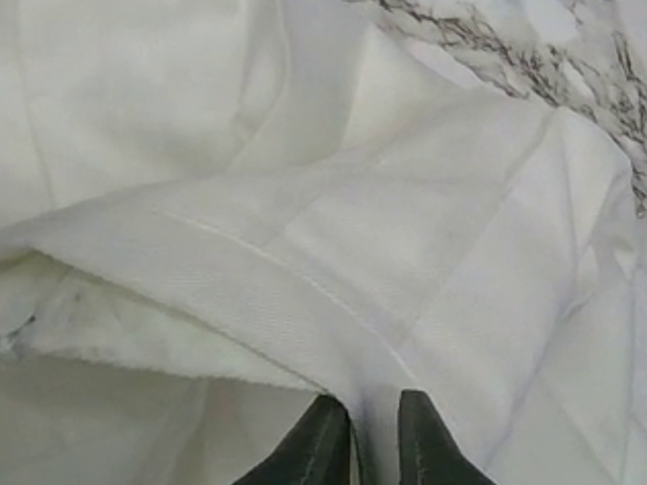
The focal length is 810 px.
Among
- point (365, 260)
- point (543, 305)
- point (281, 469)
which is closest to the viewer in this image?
point (281, 469)

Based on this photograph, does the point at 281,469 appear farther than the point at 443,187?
No

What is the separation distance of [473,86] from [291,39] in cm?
7.9

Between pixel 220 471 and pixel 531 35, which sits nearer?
pixel 220 471

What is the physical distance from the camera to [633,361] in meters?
0.32

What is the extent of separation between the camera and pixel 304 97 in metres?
0.28

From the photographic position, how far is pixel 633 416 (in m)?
0.31

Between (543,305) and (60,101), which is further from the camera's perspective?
(60,101)

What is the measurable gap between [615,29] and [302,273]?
0.714 feet

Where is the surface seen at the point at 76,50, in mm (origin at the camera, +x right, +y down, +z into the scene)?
(-81, -63, 281)

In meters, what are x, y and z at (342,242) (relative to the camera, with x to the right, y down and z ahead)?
(0.005, 0.000, 0.198)

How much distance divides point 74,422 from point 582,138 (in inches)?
7.36

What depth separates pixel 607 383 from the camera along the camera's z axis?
0.29m

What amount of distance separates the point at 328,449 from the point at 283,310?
2.29 inches

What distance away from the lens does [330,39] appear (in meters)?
0.29

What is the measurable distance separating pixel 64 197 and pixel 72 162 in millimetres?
12

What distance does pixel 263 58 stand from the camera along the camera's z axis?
285 millimetres

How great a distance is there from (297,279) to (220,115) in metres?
0.12

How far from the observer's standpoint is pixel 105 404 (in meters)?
0.25

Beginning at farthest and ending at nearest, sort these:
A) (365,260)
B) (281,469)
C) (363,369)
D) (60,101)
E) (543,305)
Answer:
(60,101) → (543,305) → (365,260) → (363,369) → (281,469)

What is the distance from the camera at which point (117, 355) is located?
17.3cm

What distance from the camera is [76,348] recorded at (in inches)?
7.01

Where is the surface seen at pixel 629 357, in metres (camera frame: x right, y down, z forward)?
(0.119, 0.045, 0.302)
